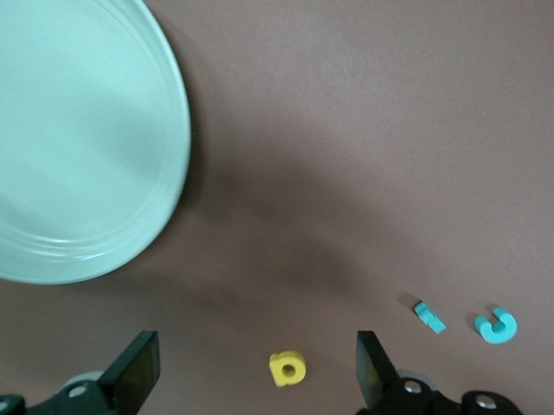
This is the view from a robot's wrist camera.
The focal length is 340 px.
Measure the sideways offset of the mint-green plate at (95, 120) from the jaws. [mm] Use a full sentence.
To line the gripper up with the mint-green plate at (95, 120), it needs to move 102mm left.

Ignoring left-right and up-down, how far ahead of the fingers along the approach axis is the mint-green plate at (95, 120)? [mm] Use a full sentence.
Only counting the approach direction, the mint-green plate at (95, 120) is forward of the fingertip plane by 49mm.

